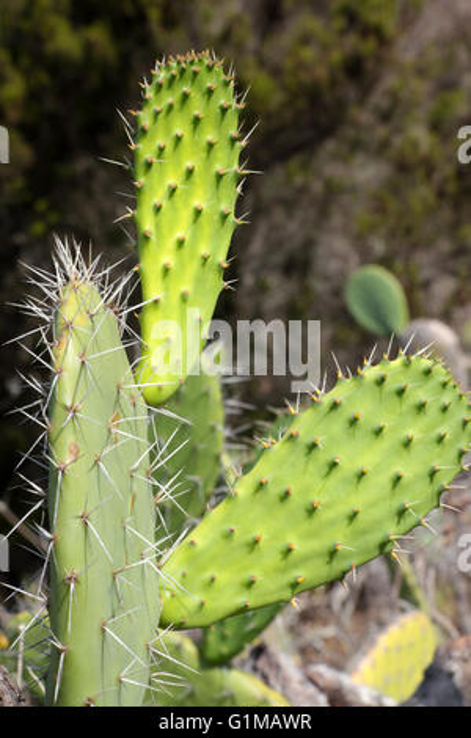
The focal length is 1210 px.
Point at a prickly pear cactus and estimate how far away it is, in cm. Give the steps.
Pixel: (98, 509)
Edge pixels: (82, 264), (107, 704)
Span in pixels = √((107 − 82)² + (704 − 264)²) = 441 px
Physical span ≈ 32.0 cm
Depth = focal length × physical span / span in pixels = 1210 × 32.0 / 441 = 87.8 cm
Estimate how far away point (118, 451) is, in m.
0.89
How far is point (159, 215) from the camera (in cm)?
96.2
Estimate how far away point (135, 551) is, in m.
0.90
